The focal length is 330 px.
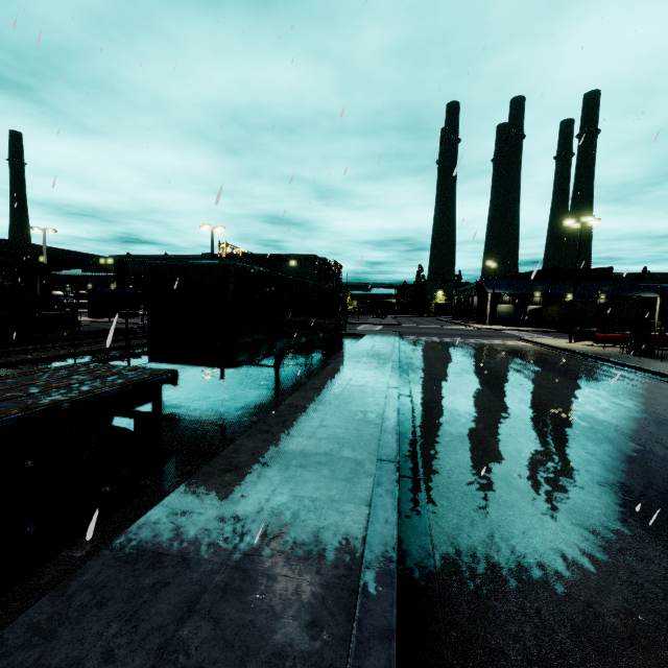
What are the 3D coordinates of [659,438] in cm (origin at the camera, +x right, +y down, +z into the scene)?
(725, 234, 745)

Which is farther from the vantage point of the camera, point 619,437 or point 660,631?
point 619,437

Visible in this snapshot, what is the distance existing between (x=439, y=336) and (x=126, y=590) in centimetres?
3294

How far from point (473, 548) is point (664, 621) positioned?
1.60m

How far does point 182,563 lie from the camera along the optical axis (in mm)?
3137

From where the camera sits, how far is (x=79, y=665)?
88.0 inches

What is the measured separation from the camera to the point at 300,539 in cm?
351

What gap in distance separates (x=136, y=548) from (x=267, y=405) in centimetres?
631

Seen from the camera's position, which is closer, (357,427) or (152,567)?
(152,567)

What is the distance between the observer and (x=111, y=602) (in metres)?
2.70

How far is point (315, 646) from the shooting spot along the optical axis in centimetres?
241

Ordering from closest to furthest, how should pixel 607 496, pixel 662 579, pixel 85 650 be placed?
1. pixel 85 650
2. pixel 662 579
3. pixel 607 496

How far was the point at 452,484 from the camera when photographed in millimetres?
5207

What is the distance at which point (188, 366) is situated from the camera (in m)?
14.6

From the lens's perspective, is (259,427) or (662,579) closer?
(662,579)

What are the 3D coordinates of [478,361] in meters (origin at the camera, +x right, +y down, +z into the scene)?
(7.72, 1.48, 17.83)

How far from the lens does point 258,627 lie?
99.8 inches

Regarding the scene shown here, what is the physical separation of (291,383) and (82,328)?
83.6 ft

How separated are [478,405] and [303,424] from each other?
5511 mm

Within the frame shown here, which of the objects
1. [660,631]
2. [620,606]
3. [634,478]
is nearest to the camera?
[660,631]

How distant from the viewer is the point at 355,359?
50.8ft

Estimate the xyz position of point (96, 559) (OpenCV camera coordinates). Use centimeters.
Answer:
(-223, 212, 314)

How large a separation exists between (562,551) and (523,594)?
98cm
